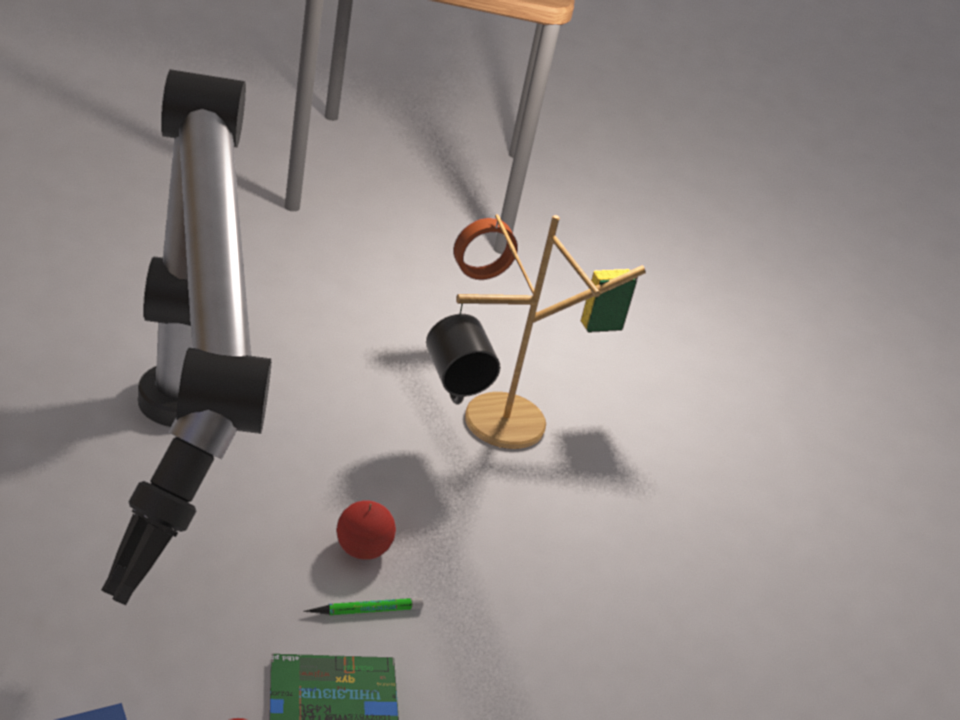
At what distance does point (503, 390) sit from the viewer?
6.425ft

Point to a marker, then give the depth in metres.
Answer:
(368, 606), 1.543 metres

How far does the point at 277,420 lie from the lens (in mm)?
1807

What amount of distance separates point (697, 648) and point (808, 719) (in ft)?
0.51

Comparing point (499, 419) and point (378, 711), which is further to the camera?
point (499, 419)

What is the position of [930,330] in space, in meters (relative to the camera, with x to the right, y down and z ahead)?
(0.824, -0.054, 2.337)

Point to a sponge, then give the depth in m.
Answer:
(608, 303), 1.814 m

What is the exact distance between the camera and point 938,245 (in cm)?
261.8

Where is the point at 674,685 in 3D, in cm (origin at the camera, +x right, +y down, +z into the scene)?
(23.5, 39.4, 154.7)

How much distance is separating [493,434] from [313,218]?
632mm

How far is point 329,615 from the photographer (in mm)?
1534

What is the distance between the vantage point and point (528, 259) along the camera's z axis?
7.486 ft

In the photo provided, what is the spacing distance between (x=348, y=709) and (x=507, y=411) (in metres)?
0.58

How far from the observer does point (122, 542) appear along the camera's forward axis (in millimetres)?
1418

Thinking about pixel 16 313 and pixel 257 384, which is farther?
pixel 16 313

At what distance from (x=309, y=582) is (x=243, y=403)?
0.29 metres

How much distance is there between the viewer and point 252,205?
2.26 meters

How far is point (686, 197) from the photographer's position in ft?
8.49

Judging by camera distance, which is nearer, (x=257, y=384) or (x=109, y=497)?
(x=257, y=384)
